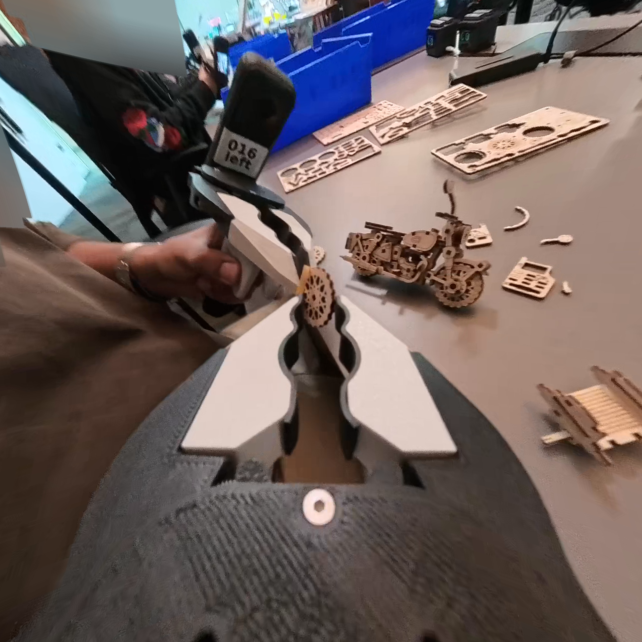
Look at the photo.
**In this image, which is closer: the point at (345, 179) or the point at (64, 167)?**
The point at (345, 179)

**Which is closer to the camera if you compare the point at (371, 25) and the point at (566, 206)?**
The point at (566, 206)

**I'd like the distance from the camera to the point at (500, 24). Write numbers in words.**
One hundred eighty-one centimetres

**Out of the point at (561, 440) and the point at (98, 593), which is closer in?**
The point at (98, 593)

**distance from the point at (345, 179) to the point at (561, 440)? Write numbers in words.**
Thirty-nine centimetres

